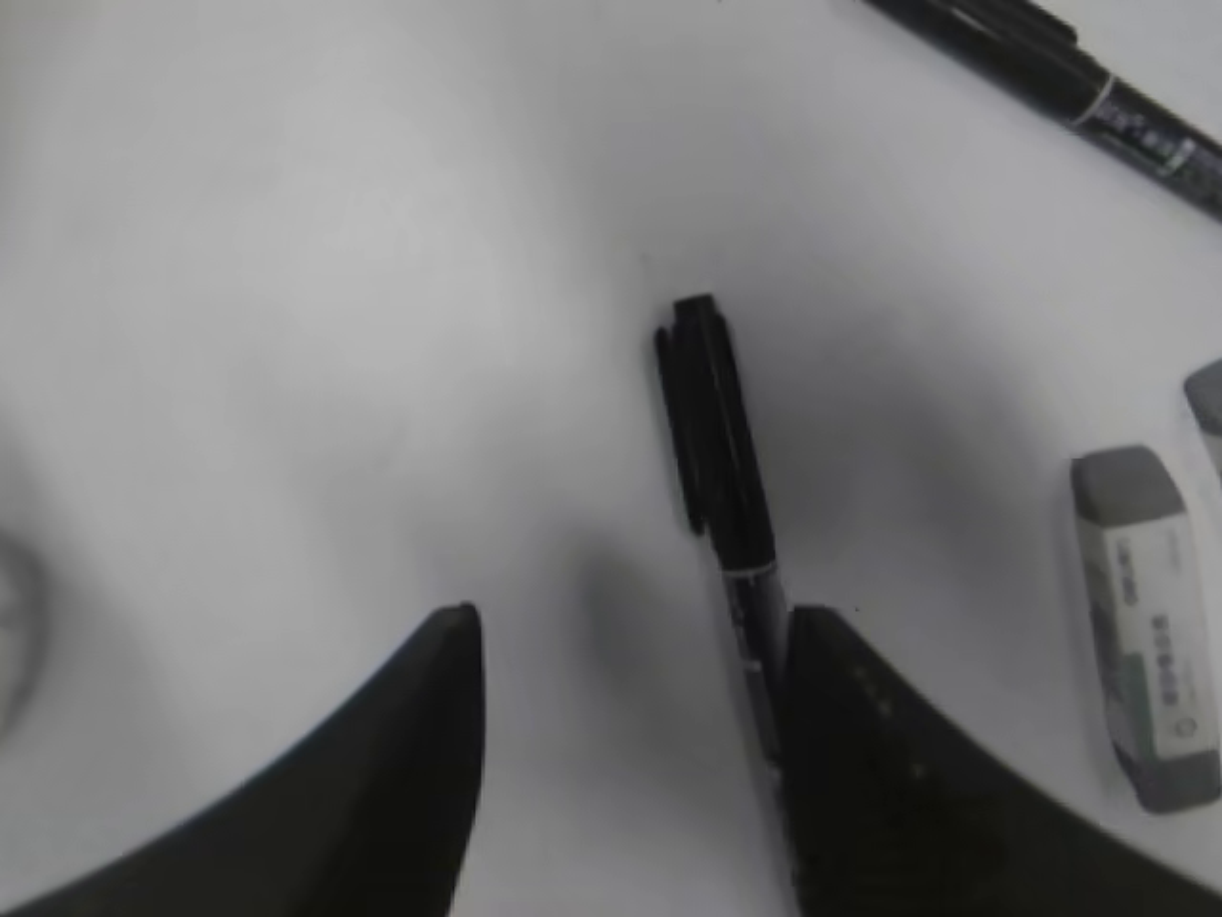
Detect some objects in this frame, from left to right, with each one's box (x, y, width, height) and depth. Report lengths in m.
black marker pen: [655, 296, 135, 468], 0.169 m
black marker pen: [867, 0, 355, 218], 0.161 m
gray and white box: [1071, 445, 151, 369], 0.178 m

